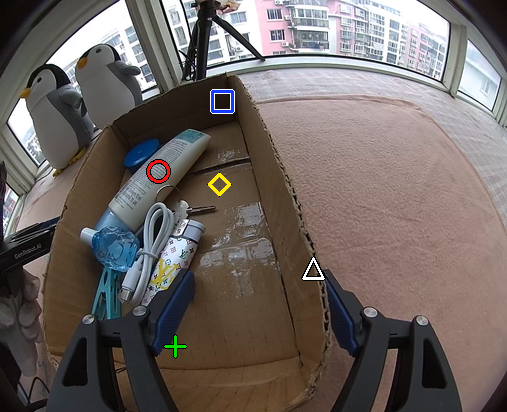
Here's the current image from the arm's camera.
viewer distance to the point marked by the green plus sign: 9.8 cm
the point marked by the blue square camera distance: 19.0 cm
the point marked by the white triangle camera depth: 6.1 cm
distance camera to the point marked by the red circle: 14.5 cm
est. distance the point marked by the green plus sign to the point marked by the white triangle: 10.3 cm
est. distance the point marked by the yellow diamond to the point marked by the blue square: 10.6 cm
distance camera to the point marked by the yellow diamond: 16.2 cm
